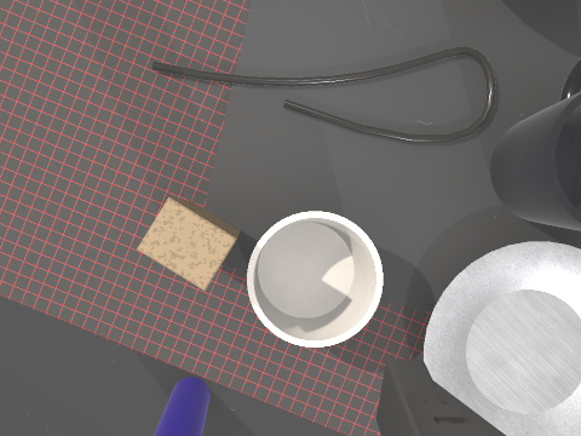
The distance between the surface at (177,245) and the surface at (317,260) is 12 cm.
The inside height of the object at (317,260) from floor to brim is 4 cm.
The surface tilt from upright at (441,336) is 72°.
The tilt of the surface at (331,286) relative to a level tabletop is 0°.
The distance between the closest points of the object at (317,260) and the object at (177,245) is 1 cm.
